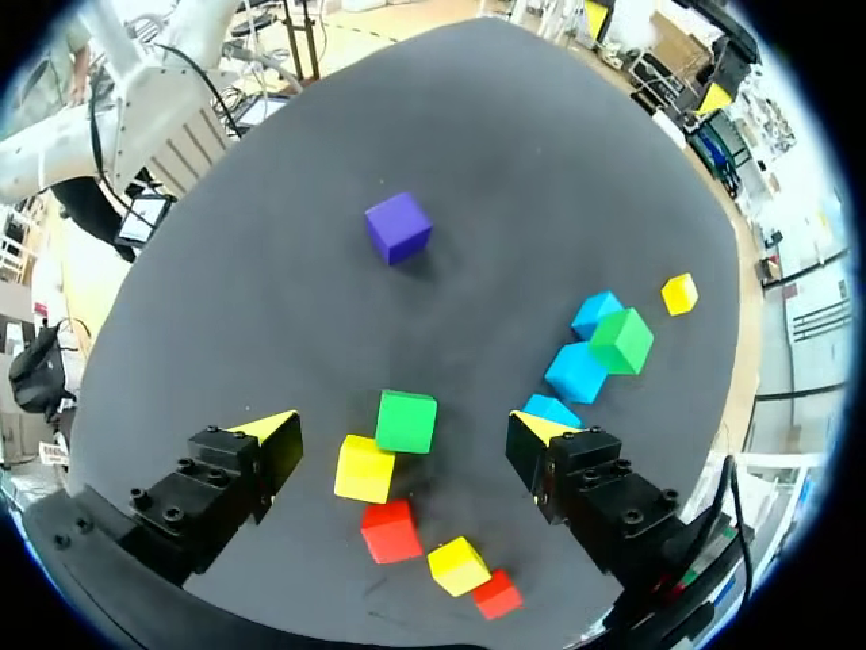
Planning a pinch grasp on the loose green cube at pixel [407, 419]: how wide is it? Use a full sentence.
To fit around the loose green cube at pixel [407, 419], the fingers should spread 30mm.
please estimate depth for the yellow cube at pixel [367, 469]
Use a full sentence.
In camera coordinates, the yellow cube at pixel [367, 469] has a depth of 134mm.
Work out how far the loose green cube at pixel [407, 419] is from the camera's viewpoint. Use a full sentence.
Seen from the camera, the loose green cube at pixel [407, 419] lies at a depth of 140mm.
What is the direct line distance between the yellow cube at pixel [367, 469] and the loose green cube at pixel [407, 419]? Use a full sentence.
The straight-line distance between the yellow cube at pixel [367, 469] and the loose green cube at pixel [407, 419] is 36mm.
